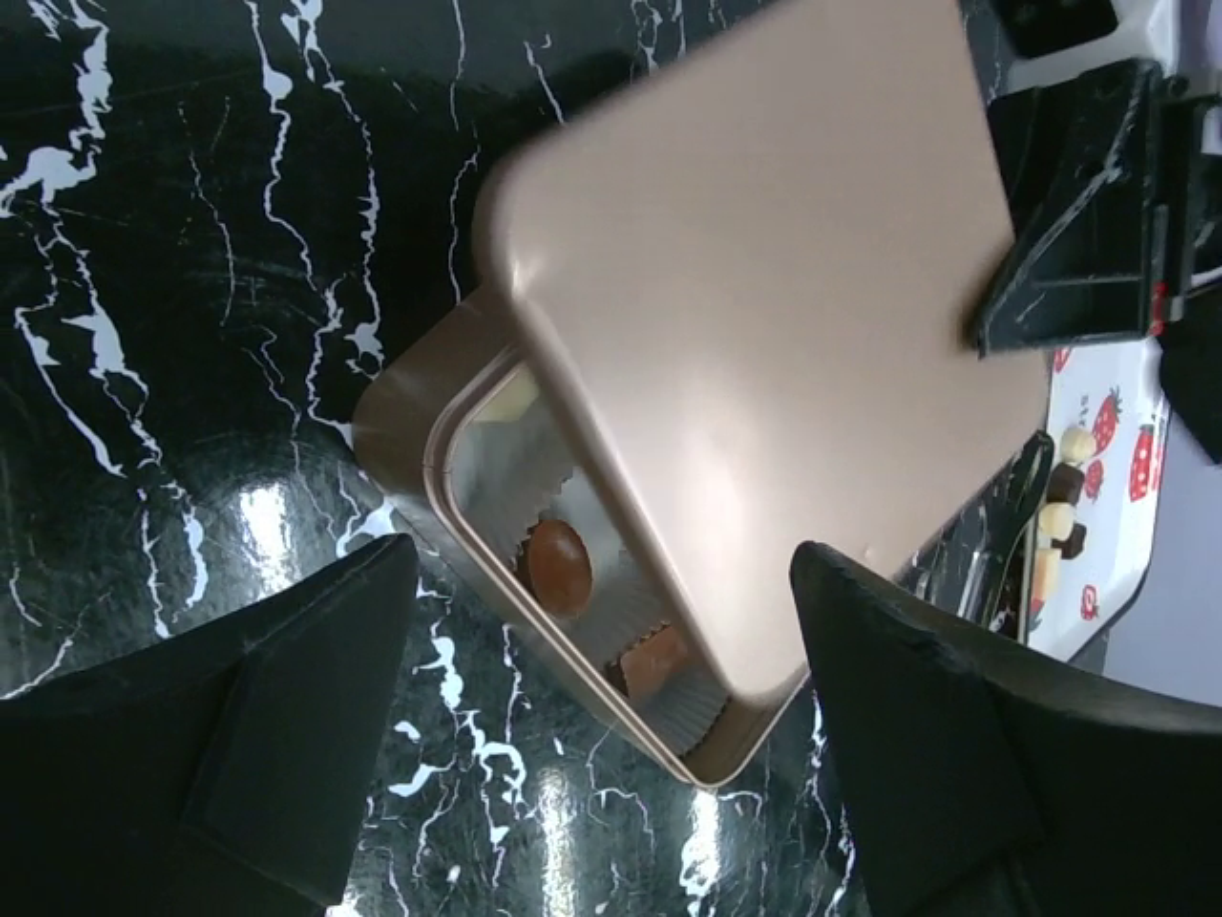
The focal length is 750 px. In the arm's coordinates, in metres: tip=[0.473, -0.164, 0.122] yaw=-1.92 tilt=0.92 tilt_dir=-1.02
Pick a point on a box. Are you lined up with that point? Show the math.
Box: pixel (411, 430)
Where the gripper would land if it went straight down: (417, 485)
Error right in the image ≈ -0.010 m
Error up in the image ≈ 0.020 m
Image right, in the arm's axes = (cos(yaw), sin(yaw)) = (cos(-1.92), sin(-1.92)) = (-0.342, -0.940)
Image up, in the arm's axes = (-sin(yaw), cos(yaw)) = (0.940, -0.342)
Move = error right * image right + error up * image up = -0.010 * (-0.342, -0.940) + 0.020 * (0.940, -0.342) = (0.022, 0.003) m
Goal = tip + move = (0.473, -0.164) + (0.022, 0.003) = (0.495, -0.161) m
Length of the move = sqrt(0.022^2 + 0.003^2) = 0.022 m
Lined up (within 0.02 m)? 0.022 >= 0.02, so no
